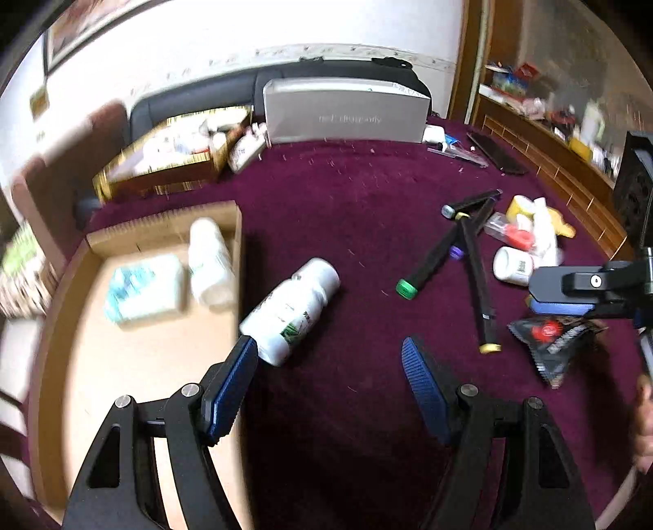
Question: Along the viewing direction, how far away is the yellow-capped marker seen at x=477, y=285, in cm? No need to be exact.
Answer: 19 cm from the camera.

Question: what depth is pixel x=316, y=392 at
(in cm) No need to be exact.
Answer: Close to 15 cm.

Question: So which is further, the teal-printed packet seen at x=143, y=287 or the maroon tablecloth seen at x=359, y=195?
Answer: the maroon tablecloth

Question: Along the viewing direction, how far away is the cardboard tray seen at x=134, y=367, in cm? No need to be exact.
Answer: About 14 cm from the camera.

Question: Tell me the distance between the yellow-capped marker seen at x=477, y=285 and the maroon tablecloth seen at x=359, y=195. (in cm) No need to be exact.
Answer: Straight line: 17 cm.

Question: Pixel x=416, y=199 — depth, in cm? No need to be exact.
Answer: The camera is 29 cm from pixel x=416, y=199.

